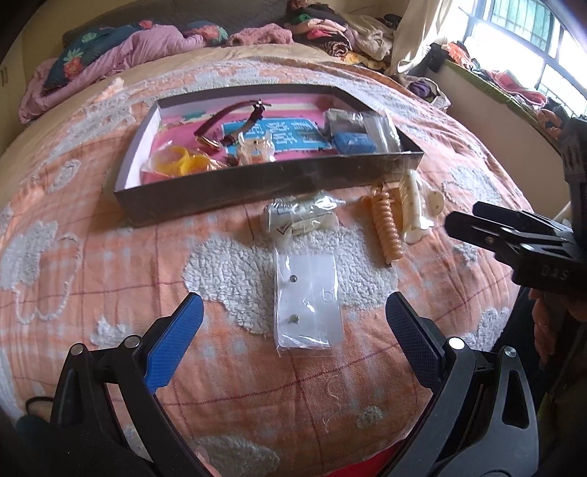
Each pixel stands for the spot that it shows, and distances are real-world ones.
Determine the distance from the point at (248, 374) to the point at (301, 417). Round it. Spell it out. Four centimetres.
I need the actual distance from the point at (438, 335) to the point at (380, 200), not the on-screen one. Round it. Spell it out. Fourteen centimetres.
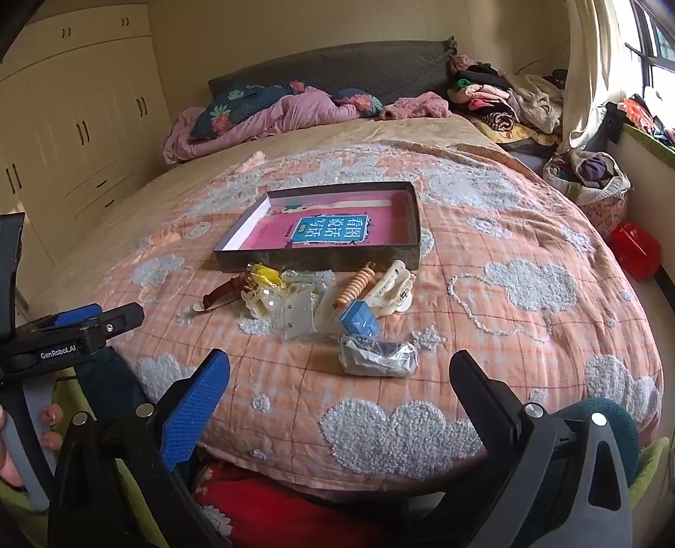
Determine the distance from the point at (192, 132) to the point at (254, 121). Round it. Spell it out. Forty-two centimetres.
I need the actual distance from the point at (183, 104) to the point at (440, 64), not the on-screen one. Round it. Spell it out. Two hundred fifty-three centimetres.
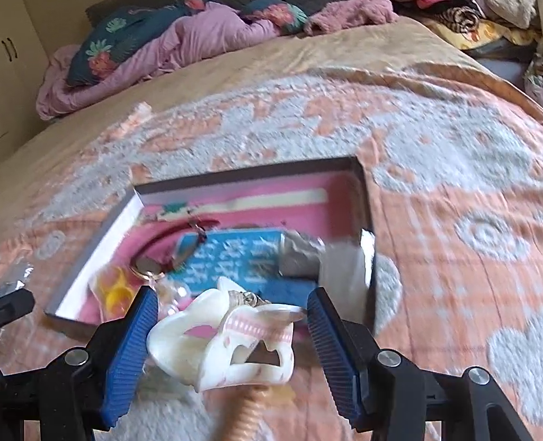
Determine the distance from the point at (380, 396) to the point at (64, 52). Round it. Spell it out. Two hundred three centimetres.
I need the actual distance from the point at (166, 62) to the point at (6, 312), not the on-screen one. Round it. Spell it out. One hundred fifty centimetres.
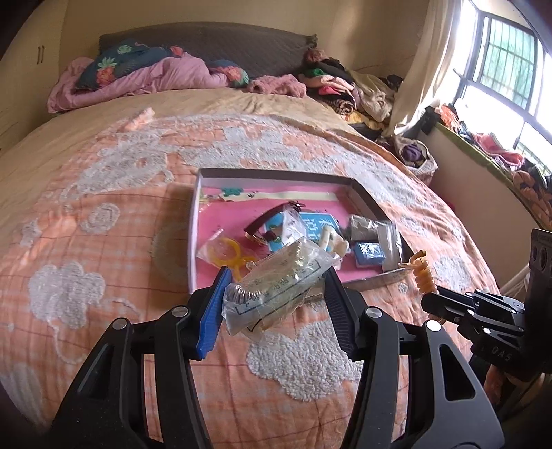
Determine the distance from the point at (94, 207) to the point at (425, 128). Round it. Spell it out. Two hundred twenty-three centimetres.
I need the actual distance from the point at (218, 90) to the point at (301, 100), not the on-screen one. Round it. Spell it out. Fifty-four centimetres.
